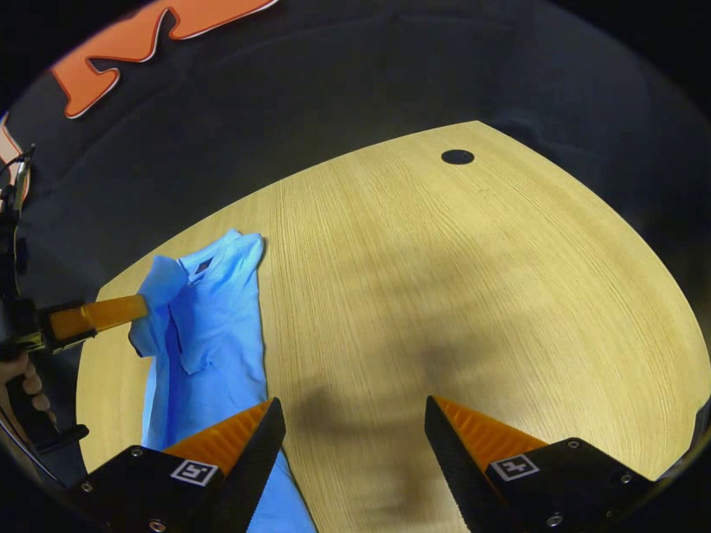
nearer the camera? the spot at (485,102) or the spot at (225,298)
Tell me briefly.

Closer: the spot at (225,298)

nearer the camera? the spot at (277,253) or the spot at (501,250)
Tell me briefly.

Closer: the spot at (501,250)

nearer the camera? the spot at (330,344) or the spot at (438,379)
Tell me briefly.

Closer: the spot at (438,379)

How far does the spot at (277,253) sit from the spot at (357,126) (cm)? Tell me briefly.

Roughly 30.5 cm in a straight line.

